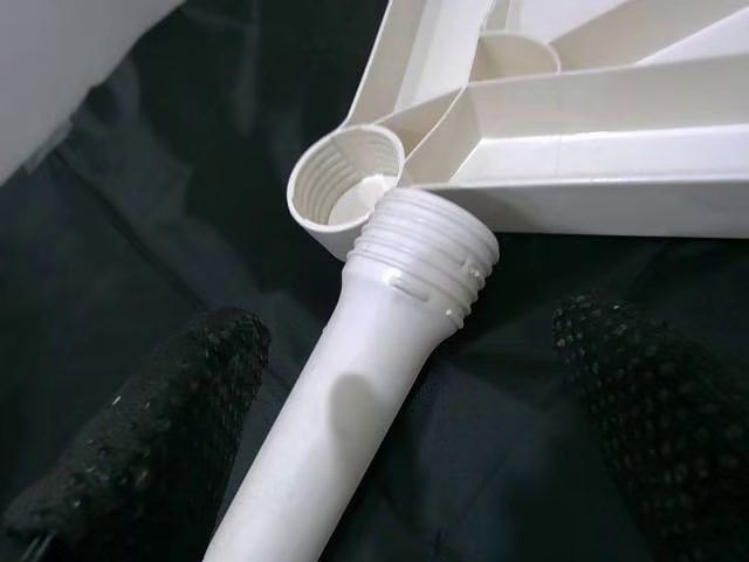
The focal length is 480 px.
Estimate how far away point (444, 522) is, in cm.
17.6
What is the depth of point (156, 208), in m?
0.33
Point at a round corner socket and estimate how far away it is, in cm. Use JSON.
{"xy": [349, 169], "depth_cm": 25.9}
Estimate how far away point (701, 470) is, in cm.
6.1
